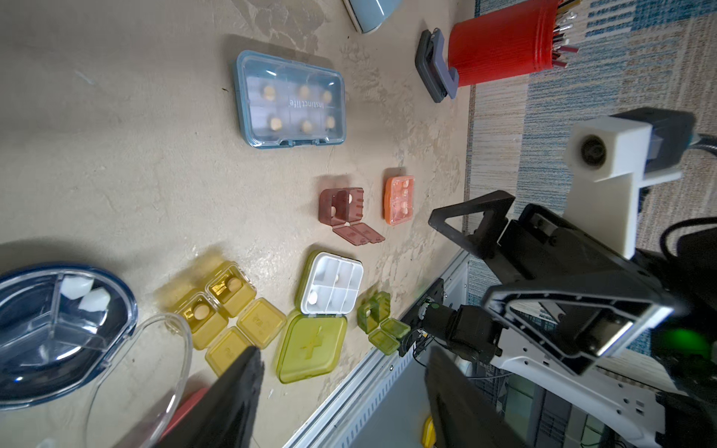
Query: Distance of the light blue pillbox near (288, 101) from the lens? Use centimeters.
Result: 21.6 centimeters.
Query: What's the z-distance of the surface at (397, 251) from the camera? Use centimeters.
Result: 43.0 centimeters.
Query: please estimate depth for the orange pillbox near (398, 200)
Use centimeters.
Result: 37.6 centimeters.
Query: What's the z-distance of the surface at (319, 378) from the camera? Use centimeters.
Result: 32.7 centimeters.
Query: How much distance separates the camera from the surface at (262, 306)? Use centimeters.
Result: 21.3 centimeters.
